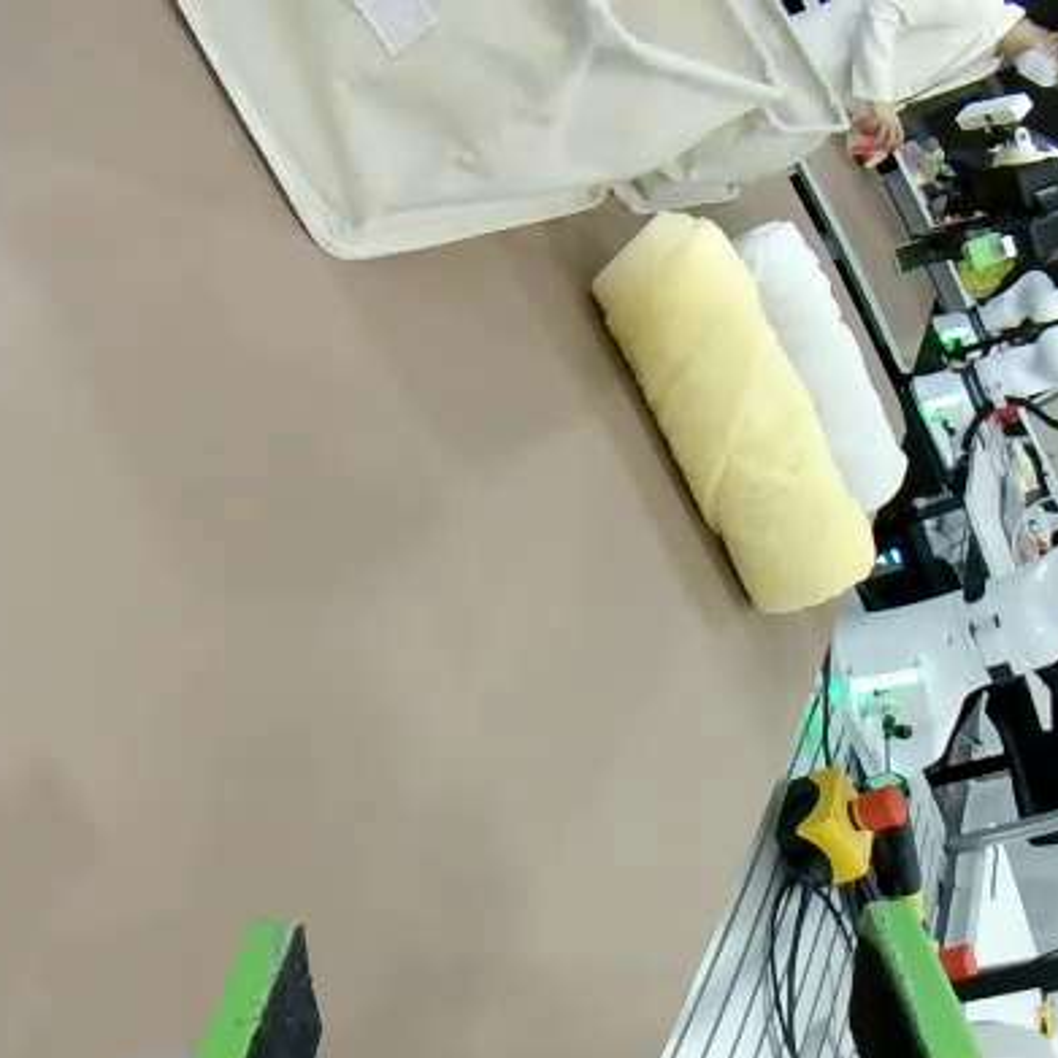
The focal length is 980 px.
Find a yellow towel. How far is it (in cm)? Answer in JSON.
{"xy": [734, 407], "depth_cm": 49.0}
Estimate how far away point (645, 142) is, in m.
0.40
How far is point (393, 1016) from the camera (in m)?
0.27
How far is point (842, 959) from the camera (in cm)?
87.6
